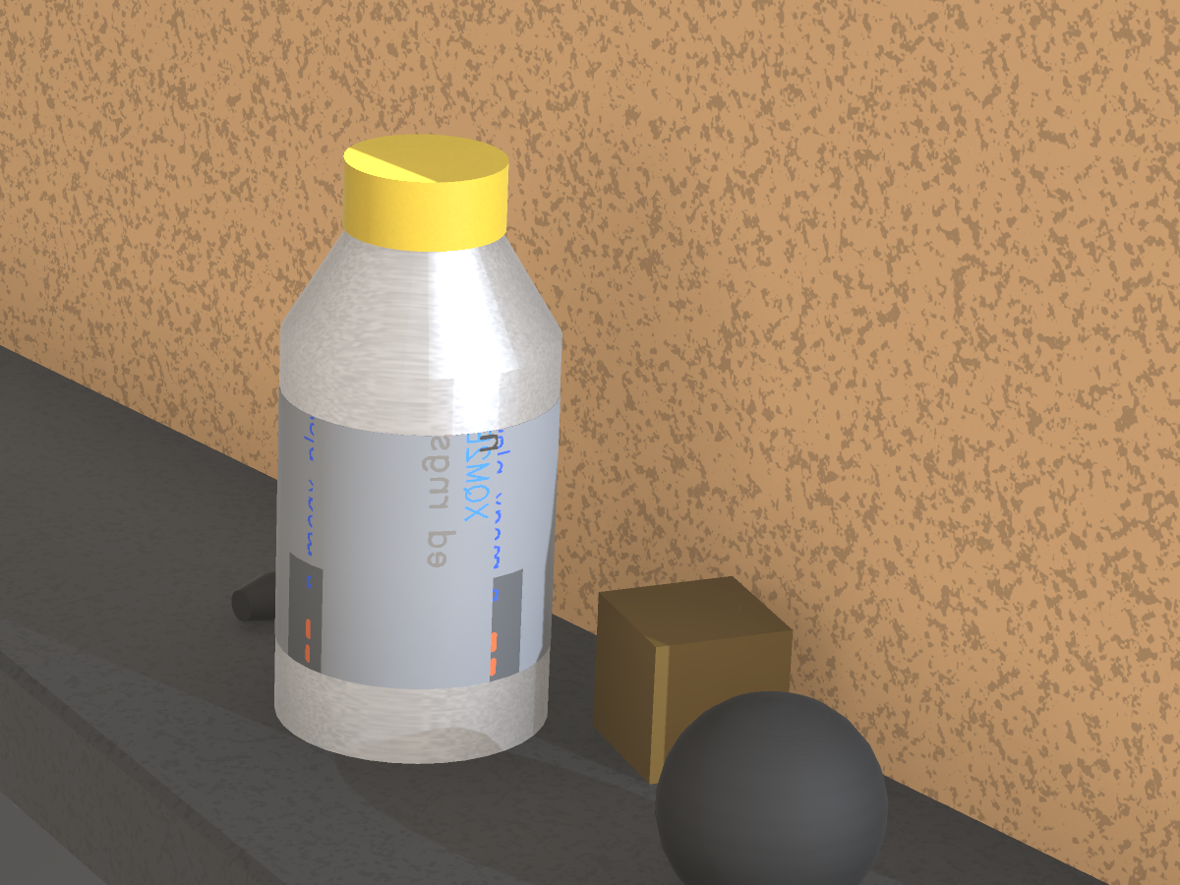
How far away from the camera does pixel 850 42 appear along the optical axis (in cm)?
79.3

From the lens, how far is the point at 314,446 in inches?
31.85

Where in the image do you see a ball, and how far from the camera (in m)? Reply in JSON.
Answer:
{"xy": [771, 796], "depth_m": 0.745}

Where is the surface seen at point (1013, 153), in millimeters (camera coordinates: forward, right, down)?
(768, 73, -50)

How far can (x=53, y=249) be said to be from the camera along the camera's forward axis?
3.296 feet

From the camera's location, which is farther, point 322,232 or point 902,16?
point 322,232

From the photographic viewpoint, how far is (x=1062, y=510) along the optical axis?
2.548 ft

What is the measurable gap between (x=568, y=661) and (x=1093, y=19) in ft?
0.621

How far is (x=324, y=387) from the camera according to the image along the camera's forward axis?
804 millimetres

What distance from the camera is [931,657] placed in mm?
810

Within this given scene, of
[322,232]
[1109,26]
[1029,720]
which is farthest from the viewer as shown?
[322,232]

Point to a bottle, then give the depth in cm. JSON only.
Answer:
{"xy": [417, 468], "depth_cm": 80.2}

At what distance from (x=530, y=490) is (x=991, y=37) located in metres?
0.122

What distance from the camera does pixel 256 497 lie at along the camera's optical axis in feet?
3.104

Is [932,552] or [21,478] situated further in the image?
[21,478]

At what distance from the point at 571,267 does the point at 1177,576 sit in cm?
15.9

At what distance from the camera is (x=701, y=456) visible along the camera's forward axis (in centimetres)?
84.8

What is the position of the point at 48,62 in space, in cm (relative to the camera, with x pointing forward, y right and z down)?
(99.1, -12.0, -8.4)

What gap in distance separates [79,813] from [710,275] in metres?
0.156
